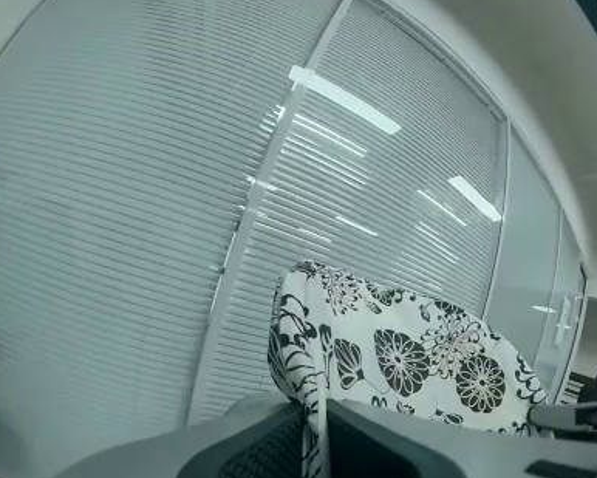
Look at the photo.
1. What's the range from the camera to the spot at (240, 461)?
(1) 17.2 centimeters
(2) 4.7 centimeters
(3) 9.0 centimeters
2
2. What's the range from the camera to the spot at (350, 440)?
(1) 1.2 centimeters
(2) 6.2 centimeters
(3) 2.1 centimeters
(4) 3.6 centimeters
2
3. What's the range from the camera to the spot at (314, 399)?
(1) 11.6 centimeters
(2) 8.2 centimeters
2
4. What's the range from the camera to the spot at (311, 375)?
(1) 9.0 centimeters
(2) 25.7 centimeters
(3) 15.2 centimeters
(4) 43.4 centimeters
1
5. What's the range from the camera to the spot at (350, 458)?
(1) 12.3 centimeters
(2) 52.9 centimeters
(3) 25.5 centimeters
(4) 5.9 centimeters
4
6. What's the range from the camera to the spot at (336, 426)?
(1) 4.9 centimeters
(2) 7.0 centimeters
2
